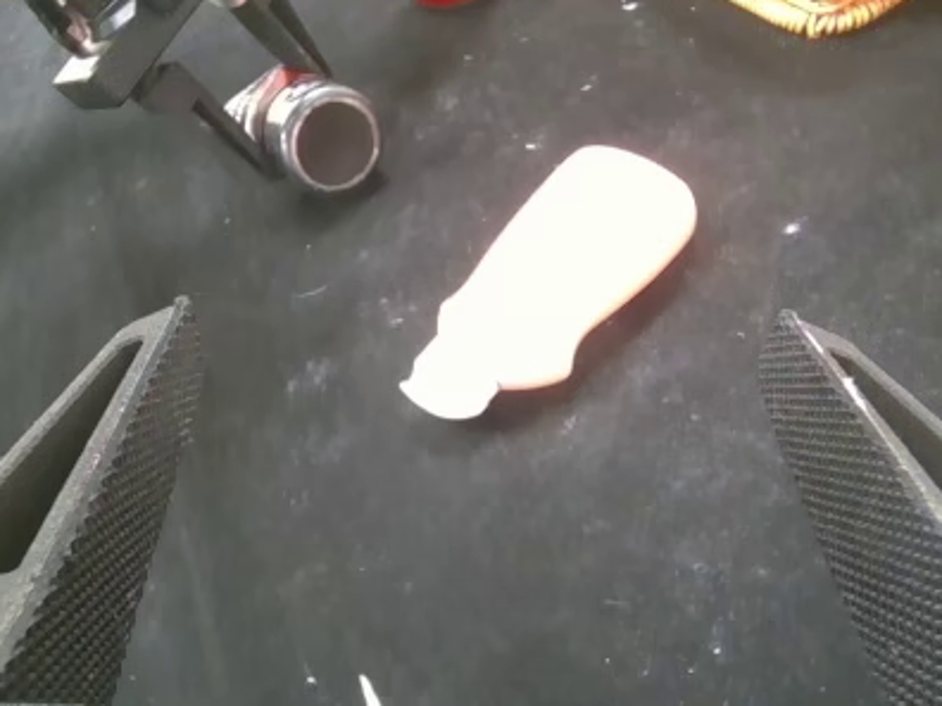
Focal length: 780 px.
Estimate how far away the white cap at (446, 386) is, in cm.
26.4
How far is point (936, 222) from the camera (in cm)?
25.3
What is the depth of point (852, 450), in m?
0.10
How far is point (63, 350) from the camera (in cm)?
37.3
